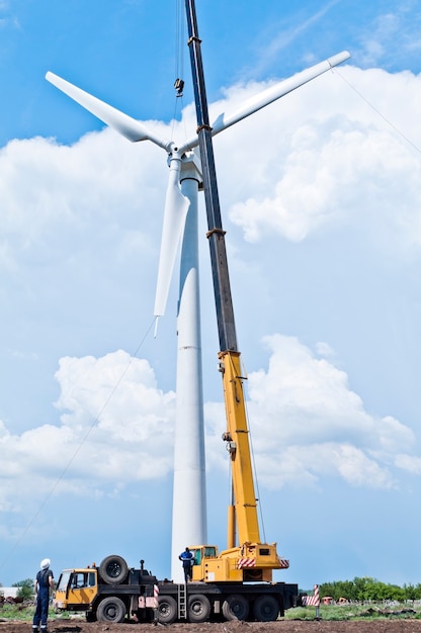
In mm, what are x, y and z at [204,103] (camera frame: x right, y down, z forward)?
(-245, -9362, 32094)

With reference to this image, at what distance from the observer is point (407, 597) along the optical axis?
5012 cm

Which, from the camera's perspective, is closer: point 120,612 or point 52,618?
point 120,612

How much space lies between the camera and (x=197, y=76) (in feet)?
108

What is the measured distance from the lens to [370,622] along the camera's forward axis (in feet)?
72.7

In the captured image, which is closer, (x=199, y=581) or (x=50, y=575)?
(x=50, y=575)

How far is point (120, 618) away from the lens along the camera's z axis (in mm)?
25438

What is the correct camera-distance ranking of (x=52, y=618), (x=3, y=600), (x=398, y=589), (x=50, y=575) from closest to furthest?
(x=50, y=575) < (x=52, y=618) < (x=3, y=600) < (x=398, y=589)

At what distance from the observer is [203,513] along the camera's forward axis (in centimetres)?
2981

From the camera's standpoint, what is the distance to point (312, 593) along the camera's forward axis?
98.3ft

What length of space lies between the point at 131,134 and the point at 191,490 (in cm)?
1766

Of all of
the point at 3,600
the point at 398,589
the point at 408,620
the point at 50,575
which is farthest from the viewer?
the point at 398,589

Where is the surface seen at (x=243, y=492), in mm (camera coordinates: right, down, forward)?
(1053, 5653, 23375)

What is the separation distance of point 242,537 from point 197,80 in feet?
65.7

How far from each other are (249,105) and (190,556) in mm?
20410

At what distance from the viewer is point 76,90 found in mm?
37312

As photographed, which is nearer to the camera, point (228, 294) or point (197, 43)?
point (228, 294)

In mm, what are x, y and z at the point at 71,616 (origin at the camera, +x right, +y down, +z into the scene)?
(-6229, 13432, 32688)

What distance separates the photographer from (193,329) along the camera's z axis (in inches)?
1276

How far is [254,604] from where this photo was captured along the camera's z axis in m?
24.0

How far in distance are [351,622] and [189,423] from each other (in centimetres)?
1111

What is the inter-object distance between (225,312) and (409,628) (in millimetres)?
11501

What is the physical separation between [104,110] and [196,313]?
11539mm
